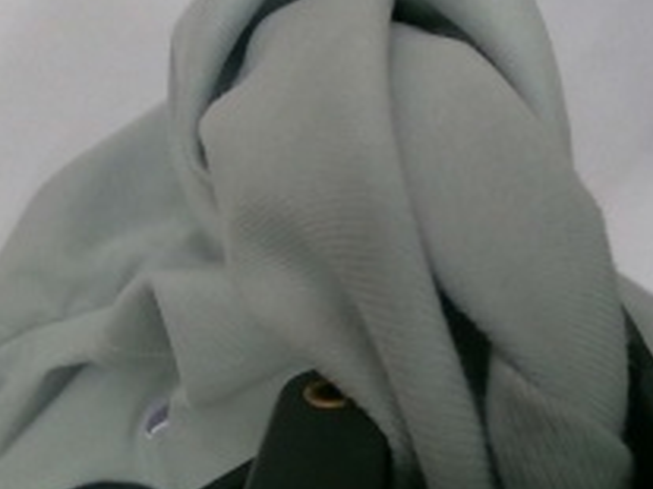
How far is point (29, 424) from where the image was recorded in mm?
243

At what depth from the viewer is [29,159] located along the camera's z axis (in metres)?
0.260

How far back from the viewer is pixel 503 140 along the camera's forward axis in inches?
2.99

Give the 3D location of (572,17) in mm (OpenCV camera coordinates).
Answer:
(102, -94, 272)

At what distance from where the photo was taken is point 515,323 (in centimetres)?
7.1

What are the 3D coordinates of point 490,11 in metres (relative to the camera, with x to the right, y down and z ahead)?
(0.020, -0.029, 0.083)

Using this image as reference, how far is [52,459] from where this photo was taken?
23.8 cm

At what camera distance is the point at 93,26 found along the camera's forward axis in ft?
0.875

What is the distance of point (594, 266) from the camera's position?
0.072 meters

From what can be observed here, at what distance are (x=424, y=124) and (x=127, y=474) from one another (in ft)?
0.655

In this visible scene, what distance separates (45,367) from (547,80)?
208 millimetres

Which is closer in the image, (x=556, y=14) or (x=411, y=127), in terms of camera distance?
(x=411, y=127)

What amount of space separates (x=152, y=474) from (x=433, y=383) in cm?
19.3

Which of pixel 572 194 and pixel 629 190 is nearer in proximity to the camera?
pixel 572 194

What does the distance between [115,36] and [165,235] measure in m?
0.080

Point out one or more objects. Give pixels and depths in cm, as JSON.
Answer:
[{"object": "ribbed cloth", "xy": [399, 231], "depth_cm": 7.2}]

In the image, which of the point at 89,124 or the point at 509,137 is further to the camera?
the point at 89,124

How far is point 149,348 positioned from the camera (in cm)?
23.0
